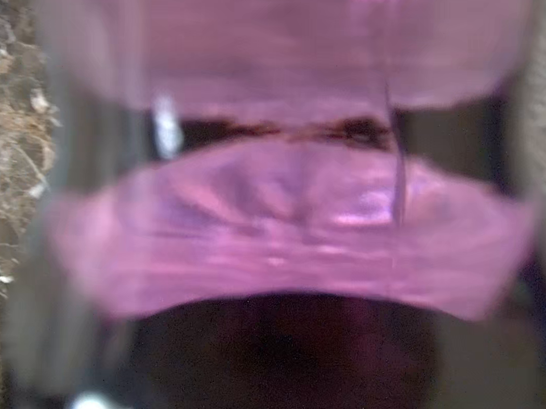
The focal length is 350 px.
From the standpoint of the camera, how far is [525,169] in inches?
5.66

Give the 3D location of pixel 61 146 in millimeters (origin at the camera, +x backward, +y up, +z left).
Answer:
(-243, 36, 139)

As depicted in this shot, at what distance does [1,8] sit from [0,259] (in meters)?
0.166

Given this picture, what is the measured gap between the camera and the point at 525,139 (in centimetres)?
14.3

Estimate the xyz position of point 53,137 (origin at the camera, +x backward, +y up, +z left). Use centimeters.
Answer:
(-24.6, 4.1, 14.6)

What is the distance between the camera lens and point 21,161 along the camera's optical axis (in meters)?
0.258

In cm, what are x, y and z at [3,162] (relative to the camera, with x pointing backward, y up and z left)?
(-26.5, 2.8, 19.1)

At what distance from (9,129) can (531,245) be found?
32.7 centimetres

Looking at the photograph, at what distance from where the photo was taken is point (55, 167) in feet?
0.806

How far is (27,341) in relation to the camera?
258 mm

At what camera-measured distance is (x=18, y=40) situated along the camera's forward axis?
0.256 m

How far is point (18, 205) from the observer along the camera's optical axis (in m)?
0.260

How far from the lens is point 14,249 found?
0.263 m

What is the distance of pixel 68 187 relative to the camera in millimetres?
242
